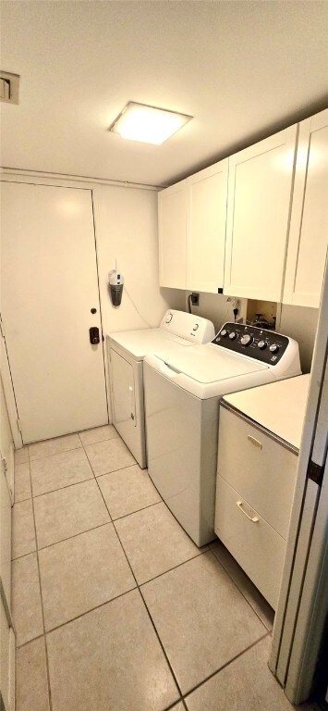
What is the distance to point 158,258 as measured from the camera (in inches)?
106

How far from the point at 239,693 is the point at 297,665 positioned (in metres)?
0.27

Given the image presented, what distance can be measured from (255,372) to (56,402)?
1.81m

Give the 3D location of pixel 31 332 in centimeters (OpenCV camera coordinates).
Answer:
(-106, -18, 238)

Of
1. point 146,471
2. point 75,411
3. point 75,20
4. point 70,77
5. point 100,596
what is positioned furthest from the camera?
point 75,411

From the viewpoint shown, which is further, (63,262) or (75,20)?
(63,262)

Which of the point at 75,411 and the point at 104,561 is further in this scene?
the point at 75,411

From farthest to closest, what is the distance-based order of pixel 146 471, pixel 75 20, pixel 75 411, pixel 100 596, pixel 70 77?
pixel 75 411, pixel 146 471, pixel 100 596, pixel 70 77, pixel 75 20

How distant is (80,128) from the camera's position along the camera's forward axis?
1.46m

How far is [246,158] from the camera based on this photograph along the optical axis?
1538mm

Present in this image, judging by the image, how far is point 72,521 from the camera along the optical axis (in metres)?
1.81

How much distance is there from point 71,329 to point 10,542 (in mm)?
1543

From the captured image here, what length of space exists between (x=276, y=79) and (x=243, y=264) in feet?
2.52

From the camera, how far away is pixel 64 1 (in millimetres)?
772

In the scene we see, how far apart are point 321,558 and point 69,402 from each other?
7.33ft

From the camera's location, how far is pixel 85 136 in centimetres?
155

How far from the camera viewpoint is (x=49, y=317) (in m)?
2.42

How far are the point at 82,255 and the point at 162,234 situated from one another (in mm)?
689

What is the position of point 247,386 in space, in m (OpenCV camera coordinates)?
(0.41, 0.15, 1.47)

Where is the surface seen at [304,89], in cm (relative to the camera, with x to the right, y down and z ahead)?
(56, -105, 117)

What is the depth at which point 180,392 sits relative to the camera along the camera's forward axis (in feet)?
4.92

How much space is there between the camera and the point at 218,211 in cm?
181

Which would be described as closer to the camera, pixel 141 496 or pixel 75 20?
pixel 75 20
